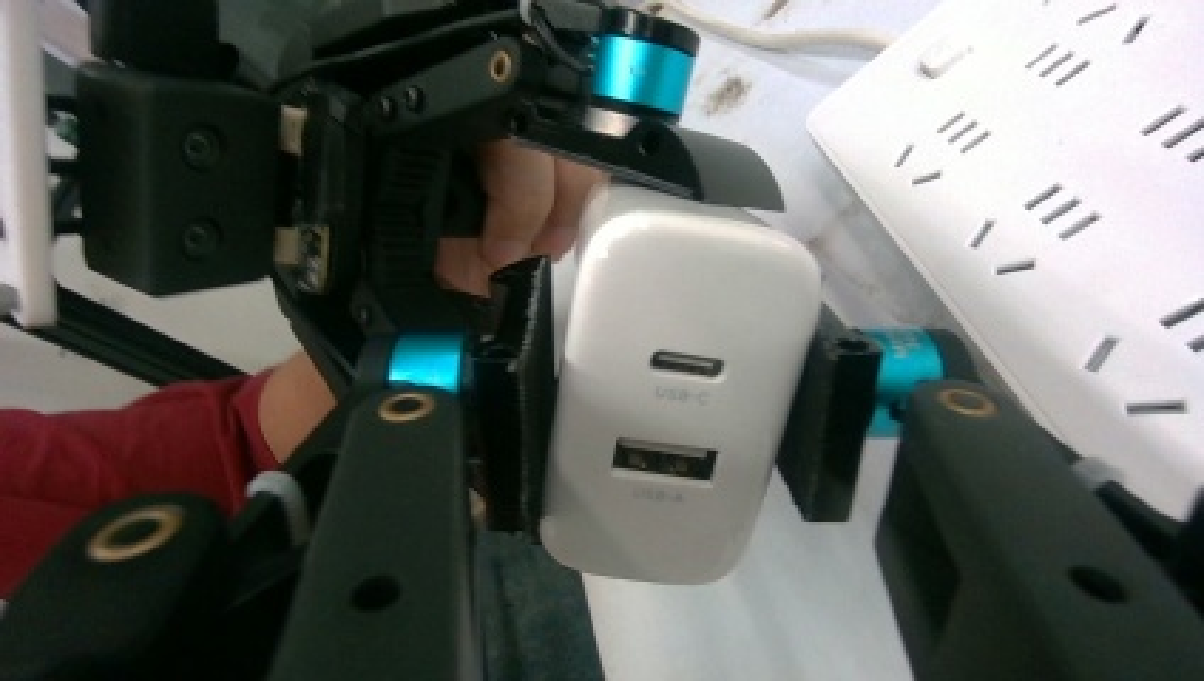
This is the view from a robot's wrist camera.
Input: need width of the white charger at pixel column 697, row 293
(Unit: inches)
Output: Roughly 1.3 inches
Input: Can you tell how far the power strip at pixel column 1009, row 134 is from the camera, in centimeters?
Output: Roughly 15.7 centimeters
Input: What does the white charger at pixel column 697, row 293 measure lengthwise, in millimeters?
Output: Roughly 57 millimeters
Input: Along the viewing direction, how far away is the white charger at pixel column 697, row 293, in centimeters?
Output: Roughly 8.5 centimeters
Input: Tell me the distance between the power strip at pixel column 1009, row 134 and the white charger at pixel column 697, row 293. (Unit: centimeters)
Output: Roughly 12.5 centimeters
